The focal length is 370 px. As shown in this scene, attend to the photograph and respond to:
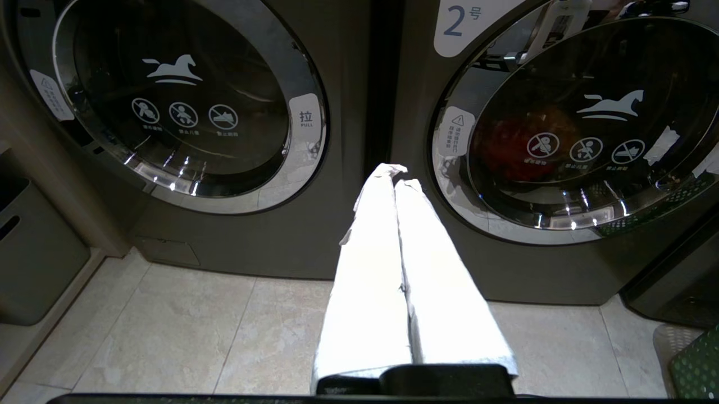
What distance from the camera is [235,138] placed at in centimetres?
74.4

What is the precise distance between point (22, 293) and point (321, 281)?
75.3 cm

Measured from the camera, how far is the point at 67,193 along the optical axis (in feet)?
3.06

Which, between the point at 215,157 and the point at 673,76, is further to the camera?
the point at 215,157

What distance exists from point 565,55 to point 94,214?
1.15m

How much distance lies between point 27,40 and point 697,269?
1.45m

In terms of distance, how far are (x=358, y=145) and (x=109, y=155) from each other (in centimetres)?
53.5

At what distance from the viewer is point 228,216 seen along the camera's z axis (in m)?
0.92

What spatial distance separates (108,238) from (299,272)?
0.57 meters

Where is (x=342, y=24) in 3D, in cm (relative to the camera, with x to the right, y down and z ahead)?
(-2.5, -27.5, 55.9)

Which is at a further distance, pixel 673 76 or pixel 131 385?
pixel 131 385

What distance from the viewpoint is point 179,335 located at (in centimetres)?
101.0

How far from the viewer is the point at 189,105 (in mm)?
689

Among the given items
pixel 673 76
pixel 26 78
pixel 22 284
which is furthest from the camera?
pixel 22 284

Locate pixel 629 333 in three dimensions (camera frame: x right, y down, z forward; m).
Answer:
(0.753, 0.355, 1.015)

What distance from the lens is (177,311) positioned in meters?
1.06

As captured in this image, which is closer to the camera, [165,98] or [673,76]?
[673,76]

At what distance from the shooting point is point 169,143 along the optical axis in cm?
77.0

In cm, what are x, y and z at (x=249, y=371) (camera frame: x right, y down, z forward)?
(-28.2, 42.9, 94.9)

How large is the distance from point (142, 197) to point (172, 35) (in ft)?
1.47

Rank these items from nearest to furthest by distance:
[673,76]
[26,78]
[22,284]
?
[673,76] < [26,78] < [22,284]

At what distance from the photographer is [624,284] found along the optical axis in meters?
0.96

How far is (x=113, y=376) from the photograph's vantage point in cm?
93.9
